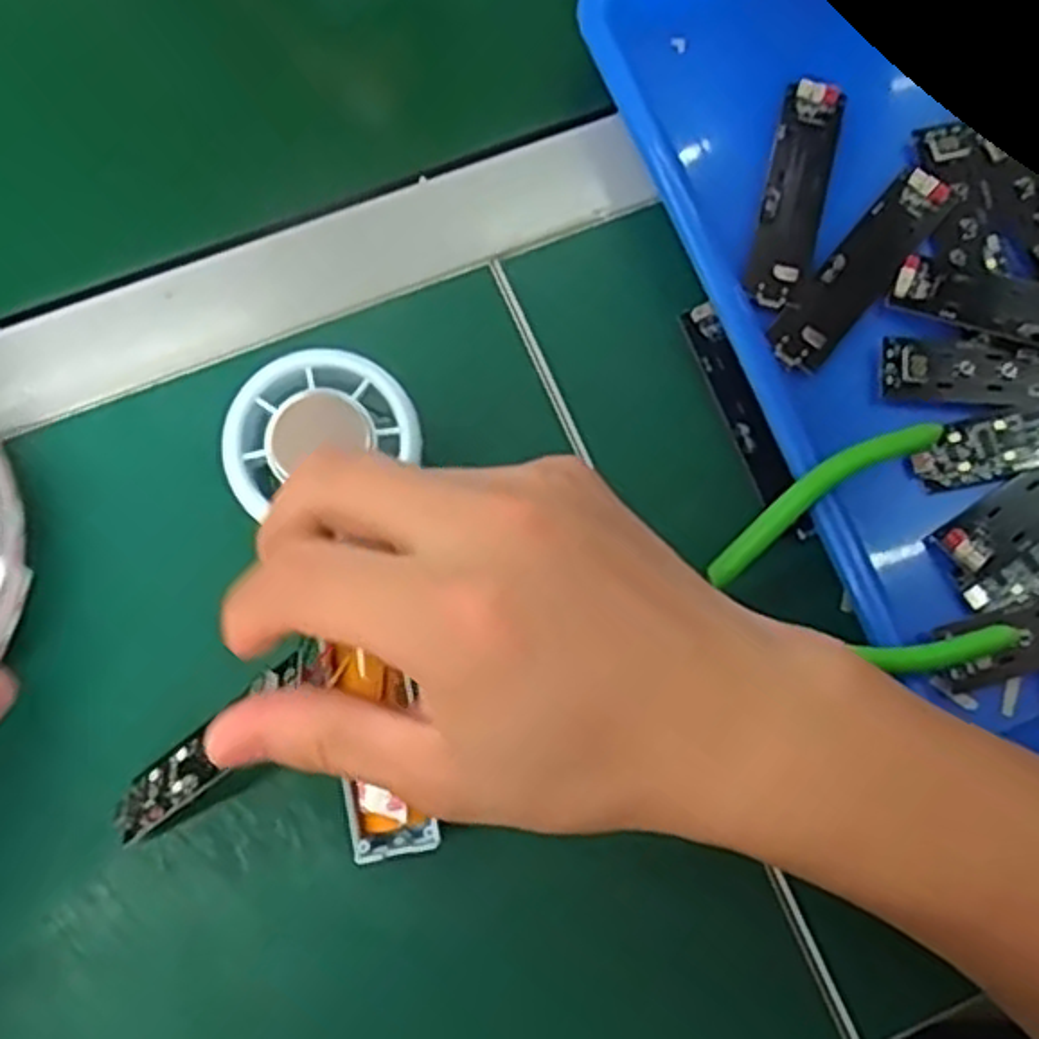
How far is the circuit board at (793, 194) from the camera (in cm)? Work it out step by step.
Edge pixels: (822, 80), (769, 310)
Actual size ≈ 8.9 cm
Size in pixels = √((822 − 769)² + (310 − 80)²) = 236 px
Focal length ≈ 1030 px
Distance = focal length × actual size ÷ size in pixels = 1030 × 8.9 ÷ 236 = 38.8 cm
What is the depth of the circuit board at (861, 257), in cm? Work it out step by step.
Edge pixels: (940, 179), (780, 361)
Actual size ≈ 9.0 cm
Size in pixels = √((940 − 780)² + (361 − 179)²) = 242 px
Distance = focal length × actual size ÷ size in pixels = 1030 × 9.0 ÷ 242 = 38.3 cm
